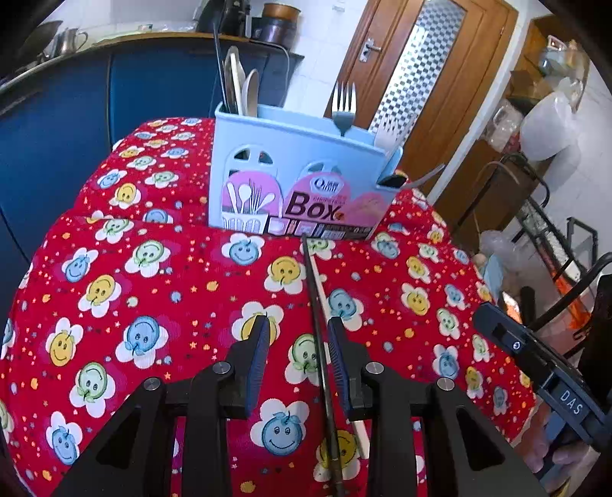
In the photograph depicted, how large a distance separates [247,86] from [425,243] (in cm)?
30.3

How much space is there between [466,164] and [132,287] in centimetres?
152.5

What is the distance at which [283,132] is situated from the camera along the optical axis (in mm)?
157

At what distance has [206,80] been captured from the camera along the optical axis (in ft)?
2.10

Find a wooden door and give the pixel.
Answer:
[439, 77]

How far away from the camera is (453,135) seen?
1094 mm

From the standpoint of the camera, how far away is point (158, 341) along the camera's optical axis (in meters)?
0.13

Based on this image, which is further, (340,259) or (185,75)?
(185,75)

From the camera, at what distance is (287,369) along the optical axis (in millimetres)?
149

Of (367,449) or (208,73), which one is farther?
(208,73)

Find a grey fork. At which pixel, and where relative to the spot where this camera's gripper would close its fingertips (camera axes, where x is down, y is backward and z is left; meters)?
[343, 103], offset (-0.195, -0.066, -0.043)

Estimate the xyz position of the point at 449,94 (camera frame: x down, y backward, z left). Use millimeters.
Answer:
(-1006, -936, -894)

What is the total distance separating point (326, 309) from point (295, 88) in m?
1.61

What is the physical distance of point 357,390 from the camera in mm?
70

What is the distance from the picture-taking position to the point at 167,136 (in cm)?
31.8

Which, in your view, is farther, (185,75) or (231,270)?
(185,75)

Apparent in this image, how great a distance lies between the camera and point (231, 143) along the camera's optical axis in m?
0.16

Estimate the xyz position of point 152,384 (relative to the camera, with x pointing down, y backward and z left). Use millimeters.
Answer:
(43, -63, 52)

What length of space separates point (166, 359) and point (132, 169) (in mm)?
249

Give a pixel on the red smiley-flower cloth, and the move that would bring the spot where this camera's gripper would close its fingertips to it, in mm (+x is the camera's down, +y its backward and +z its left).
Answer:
[152, 290], offset (-13, -25, 113)
